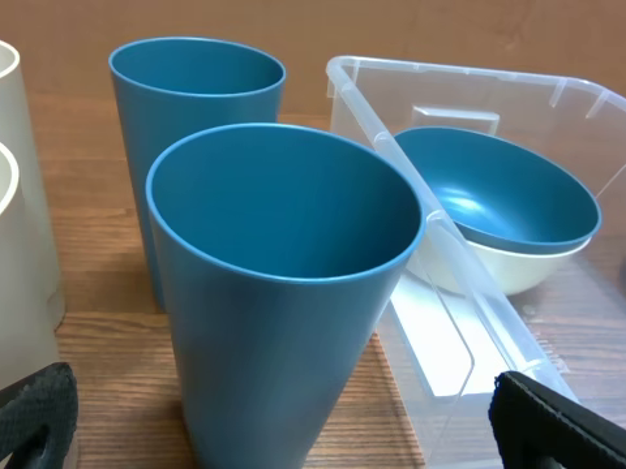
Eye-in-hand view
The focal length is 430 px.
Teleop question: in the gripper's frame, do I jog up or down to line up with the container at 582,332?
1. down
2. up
1
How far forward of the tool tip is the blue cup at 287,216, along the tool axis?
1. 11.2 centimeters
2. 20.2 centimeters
1
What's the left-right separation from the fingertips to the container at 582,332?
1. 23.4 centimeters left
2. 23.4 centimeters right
2
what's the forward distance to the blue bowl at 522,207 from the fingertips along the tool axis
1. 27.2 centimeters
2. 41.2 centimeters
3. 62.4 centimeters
1
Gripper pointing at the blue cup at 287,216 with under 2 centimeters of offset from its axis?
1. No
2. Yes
2
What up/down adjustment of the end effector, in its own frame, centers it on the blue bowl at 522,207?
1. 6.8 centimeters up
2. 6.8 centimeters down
2
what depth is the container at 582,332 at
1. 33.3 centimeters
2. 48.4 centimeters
1
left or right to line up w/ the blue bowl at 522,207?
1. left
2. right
2
